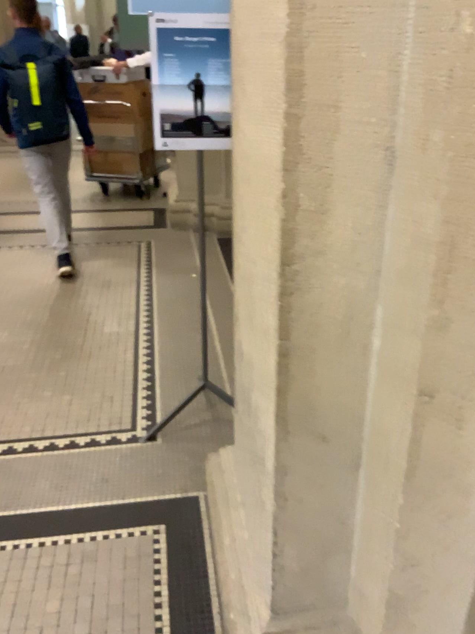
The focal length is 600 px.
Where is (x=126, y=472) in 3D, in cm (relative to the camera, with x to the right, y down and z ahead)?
(-41, 58, 223)

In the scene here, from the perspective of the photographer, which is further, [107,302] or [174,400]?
[107,302]

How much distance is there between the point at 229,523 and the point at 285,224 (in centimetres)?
100

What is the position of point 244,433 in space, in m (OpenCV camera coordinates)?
(0.02, 0.33, 1.67)

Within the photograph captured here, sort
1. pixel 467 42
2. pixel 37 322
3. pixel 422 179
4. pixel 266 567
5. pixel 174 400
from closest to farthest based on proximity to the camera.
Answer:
1. pixel 467 42
2. pixel 422 179
3. pixel 266 567
4. pixel 174 400
5. pixel 37 322

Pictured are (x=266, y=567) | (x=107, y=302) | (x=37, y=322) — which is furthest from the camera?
(x=107, y=302)

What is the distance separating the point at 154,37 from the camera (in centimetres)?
195

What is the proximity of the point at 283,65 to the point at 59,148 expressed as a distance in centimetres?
337

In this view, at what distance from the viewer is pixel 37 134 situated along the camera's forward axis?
372 cm

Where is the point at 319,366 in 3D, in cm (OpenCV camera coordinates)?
(15, 9, 108)

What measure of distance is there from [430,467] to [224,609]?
83cm

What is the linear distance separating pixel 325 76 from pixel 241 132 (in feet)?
1.35

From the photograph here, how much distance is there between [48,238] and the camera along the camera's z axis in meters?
4.17

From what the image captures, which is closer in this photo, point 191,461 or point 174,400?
point 191,461

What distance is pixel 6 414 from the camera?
258cm

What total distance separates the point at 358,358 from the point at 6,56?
11.5 ft

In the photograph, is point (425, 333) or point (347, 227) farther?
point (347, 227)

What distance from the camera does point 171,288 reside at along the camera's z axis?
3853 millimetres

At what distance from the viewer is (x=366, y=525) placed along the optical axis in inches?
46.5

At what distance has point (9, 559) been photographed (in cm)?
185

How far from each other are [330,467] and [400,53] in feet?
2.47

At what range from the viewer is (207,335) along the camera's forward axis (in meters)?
2.34

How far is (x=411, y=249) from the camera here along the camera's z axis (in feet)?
2.97
